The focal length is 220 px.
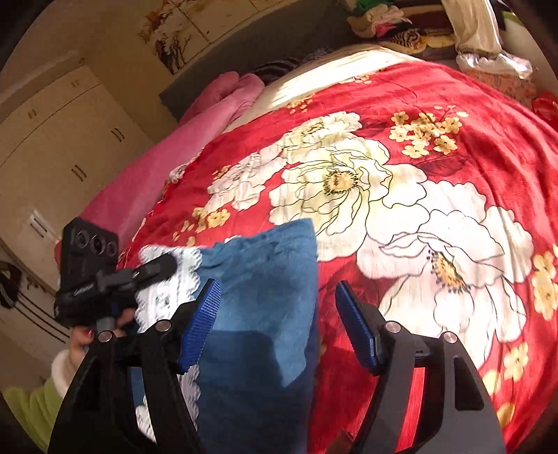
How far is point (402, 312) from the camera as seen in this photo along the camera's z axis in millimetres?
110

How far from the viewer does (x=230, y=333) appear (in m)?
0.14

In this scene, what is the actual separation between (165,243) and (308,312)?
1.118 feet

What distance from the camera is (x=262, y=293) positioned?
0.490ft

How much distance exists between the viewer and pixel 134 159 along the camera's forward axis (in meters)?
2.27

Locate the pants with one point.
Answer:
(258, 279)

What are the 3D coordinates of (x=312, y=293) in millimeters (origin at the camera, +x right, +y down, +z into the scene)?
(23, 42, 135)

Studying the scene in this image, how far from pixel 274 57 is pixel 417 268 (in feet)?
6.61

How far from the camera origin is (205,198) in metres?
0.37

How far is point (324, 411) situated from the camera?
96mm

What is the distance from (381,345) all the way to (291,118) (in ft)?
1.59

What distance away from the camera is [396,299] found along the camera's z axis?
0.12 m

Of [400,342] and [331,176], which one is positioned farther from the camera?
[331,176]

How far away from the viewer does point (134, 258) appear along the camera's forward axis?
0.44m

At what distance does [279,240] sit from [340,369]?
0.10 meters

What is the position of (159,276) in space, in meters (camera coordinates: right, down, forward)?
(-0.098, 0.039, 0.157)

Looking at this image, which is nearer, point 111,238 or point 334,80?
point 111,238
